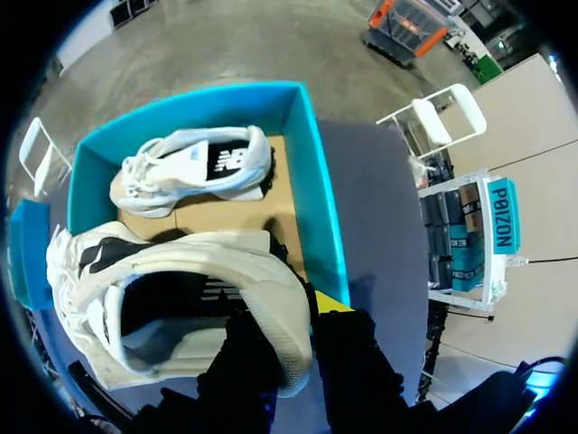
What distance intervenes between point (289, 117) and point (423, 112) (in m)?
1.310

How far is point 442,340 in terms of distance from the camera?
1.191 meters

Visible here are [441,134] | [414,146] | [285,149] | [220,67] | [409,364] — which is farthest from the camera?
[414,146]

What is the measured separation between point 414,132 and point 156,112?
2.095 m

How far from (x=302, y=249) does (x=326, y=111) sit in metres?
1.337

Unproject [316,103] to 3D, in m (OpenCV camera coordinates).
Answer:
(0.116, -0.924, 1.273)

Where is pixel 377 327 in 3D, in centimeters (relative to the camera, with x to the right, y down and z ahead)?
(16.5, 23.1, 34.8)

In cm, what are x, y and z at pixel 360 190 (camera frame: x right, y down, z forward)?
(11.9, -6.5, 36.8)

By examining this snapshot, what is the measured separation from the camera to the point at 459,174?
140.5 centimetres

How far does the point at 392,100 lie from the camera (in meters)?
1.517

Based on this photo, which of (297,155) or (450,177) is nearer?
(297,155)

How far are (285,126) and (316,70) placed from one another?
1.588 meters

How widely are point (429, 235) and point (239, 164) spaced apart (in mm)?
1339

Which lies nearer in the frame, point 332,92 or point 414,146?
point 332,92

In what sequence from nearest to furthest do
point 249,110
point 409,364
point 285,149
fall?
point 249,110 < point 285,149 < point 409,364

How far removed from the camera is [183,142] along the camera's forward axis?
20.1cm

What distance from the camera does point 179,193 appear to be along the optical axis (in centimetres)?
20.5

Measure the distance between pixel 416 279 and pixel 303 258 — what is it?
0.294 meters

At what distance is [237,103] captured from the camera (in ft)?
0.692

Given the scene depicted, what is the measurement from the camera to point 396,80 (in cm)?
161.9

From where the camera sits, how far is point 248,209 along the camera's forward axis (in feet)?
1.004

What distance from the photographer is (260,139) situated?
19.6cm
